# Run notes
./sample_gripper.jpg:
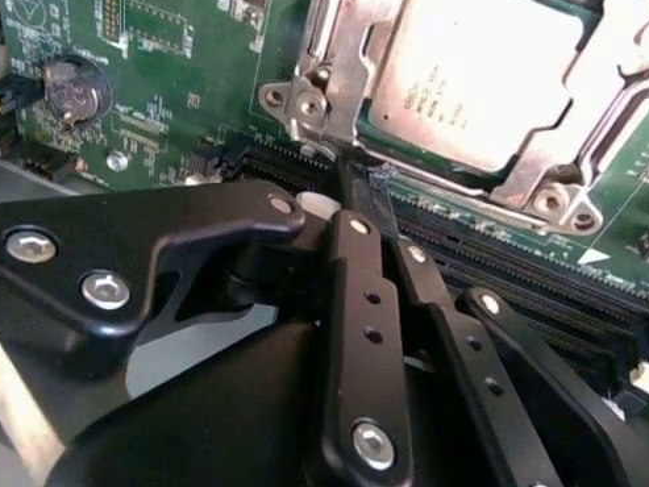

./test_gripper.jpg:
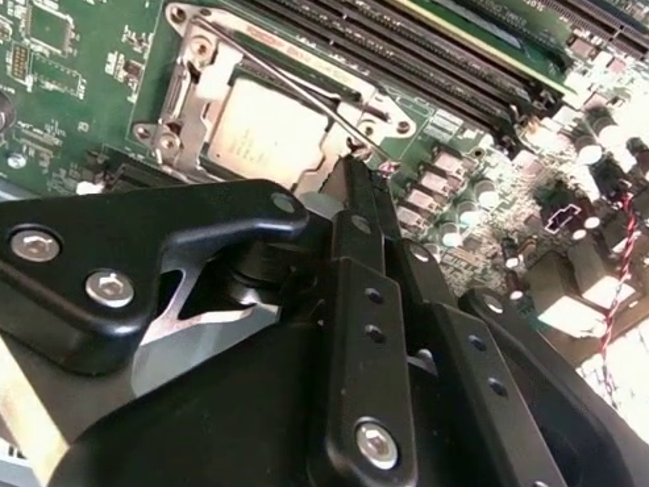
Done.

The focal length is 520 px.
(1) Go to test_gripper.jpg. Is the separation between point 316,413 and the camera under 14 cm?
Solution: yes
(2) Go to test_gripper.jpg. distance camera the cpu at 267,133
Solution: roughly 20.4 cm
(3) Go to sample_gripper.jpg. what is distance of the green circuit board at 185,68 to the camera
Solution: roughly 15.4 cm
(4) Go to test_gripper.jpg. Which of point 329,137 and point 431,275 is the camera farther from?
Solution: point 329,137
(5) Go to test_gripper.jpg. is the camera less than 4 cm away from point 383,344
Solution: no
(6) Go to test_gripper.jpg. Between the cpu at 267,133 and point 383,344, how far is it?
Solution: roughly 14.0 cm
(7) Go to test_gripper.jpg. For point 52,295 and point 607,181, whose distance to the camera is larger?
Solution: point 607,181
